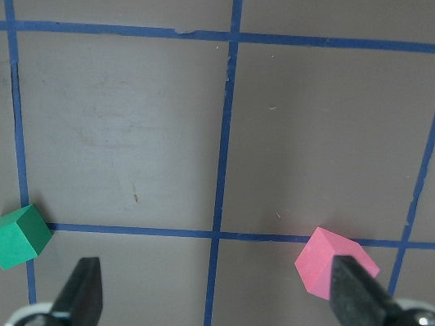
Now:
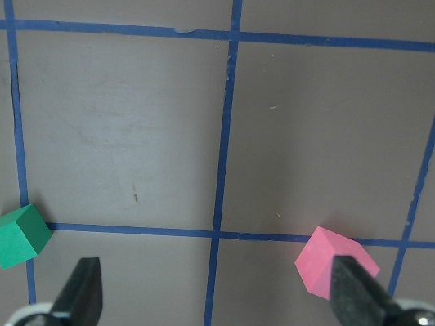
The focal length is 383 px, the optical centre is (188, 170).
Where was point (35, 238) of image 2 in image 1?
[35, 239]
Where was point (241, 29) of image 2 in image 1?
[241, 30]
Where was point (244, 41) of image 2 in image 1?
[243, 42]
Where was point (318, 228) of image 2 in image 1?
[318, 228]
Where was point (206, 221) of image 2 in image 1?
[206, 221]
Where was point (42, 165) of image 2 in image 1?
[43, 165]
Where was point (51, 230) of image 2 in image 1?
[51, 231]
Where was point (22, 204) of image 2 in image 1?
[22, 205]
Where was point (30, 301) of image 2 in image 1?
[30, 301]
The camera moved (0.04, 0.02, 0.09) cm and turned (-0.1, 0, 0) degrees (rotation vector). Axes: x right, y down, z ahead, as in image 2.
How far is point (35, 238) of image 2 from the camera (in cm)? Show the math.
Same point in image 1: (35, 239)
Lens distortion: small
Corrected for the turn = (35, 239) rotated by (0.1, 0, 0) degrees = (35, 238)
Shift in x = 35 − 35 = 0 px, too small to triangulate
Depth by eye ≈ 44.5 cm
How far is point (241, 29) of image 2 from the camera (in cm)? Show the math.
Same point in image 1: (241, 30)
Lens distortion: small
Corrected for the turn = (241, 30) rotated by (0.1, 0, 0) degrees = (241, 29)
Shift in x = 241 − 241 = 0 px, too small to triangulate
Depth by eye ≈ 40.5 cm
